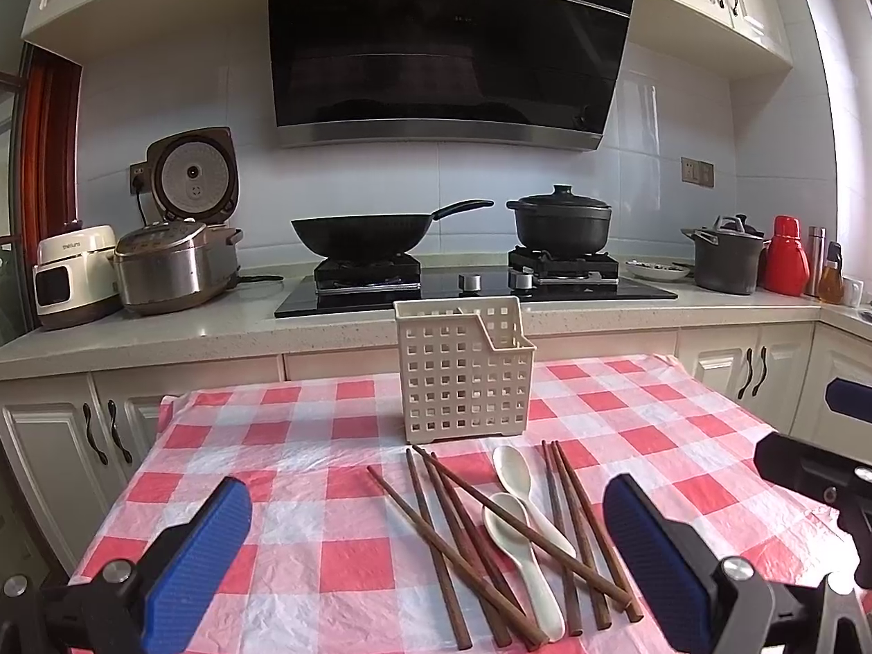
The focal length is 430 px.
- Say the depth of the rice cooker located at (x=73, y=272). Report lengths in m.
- 0.707 meters
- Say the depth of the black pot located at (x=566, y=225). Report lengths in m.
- 0.853 meters
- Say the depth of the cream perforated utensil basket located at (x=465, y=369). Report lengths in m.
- 0.449 meters
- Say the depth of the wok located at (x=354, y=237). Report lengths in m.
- 0.791 meters
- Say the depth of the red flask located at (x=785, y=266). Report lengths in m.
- 0.900 meters
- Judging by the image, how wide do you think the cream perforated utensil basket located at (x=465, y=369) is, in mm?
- 143 millimeters
